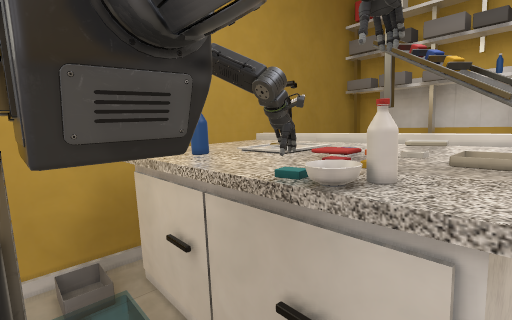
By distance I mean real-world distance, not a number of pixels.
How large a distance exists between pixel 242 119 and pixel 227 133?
0.240 m

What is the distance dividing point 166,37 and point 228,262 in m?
1.058

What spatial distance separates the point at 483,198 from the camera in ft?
1.931

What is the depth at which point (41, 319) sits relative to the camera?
164.9cm

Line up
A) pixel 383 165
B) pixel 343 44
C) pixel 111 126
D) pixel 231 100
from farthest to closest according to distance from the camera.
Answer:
1. pixel 343 44
2. pixel 231 100
3. pixel 383 165
4. pixel 111 126

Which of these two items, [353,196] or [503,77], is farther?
[503,77]

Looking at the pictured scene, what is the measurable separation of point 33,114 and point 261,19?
3.189 m

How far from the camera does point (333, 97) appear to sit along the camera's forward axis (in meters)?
4.017

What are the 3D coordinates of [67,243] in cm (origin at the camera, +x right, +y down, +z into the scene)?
(-133.0, 58.9, 202.5)

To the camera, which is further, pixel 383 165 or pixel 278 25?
pixel 278 25

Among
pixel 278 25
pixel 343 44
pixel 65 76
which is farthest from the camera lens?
pixel 343 44

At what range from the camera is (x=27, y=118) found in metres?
0.222

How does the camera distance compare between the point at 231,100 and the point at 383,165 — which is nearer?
the point at 383,165

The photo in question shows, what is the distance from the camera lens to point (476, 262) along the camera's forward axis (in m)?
0.547

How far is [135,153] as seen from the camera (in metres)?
0.289

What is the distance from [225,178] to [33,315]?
1.621m

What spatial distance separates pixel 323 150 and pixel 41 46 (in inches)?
43.21

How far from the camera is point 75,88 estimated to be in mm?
231

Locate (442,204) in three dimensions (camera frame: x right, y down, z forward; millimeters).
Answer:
(365, 87, 561)

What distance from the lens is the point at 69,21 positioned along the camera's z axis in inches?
8.65

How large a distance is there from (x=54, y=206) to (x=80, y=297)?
2.241 feet

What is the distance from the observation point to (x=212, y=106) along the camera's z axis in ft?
8.951

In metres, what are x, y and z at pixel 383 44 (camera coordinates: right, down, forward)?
(0.280, -0.254, 0.630)
